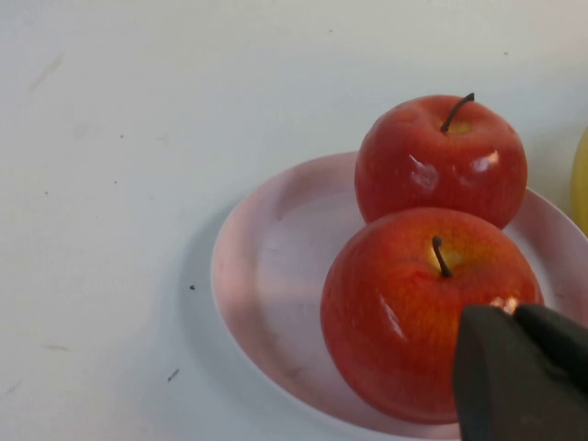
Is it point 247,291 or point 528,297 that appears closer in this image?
point 528,297

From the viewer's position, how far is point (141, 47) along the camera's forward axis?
1.544ft

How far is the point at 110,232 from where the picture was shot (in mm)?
307

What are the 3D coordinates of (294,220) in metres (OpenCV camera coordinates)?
(0.002, -0.007, 0.314)

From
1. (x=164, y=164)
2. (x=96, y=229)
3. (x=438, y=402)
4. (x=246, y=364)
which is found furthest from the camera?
(x=164, y=164)

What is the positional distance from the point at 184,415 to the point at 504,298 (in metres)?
0.13

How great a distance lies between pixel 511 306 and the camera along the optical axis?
6.92 inches

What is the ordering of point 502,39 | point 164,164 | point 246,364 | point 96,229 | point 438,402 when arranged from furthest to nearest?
1. point 502,39
2. point 164,164
3. point 96,229
4. point 246,364
5. point 438,402

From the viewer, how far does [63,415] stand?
0.751 ft

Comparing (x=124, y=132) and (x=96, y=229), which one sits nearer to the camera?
(x=96, y=229)

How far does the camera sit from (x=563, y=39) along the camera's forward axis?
1.627 feet

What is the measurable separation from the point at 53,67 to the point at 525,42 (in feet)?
1.29

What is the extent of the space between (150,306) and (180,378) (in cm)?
4.4

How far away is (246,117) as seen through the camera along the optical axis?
1.296 ft

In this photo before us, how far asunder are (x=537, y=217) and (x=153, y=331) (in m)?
0.21

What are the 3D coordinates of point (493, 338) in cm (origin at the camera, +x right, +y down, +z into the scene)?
(3.4, 1.8, 9.4)

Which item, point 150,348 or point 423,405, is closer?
point 423,405

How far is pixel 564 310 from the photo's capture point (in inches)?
10.56

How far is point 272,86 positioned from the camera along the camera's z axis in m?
0.43

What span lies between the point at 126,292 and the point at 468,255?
0.549 ft

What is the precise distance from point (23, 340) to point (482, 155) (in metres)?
0.22

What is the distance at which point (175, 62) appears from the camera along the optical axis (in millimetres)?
452

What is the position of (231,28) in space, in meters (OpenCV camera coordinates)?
(-0.053, -0.184, 0.502)
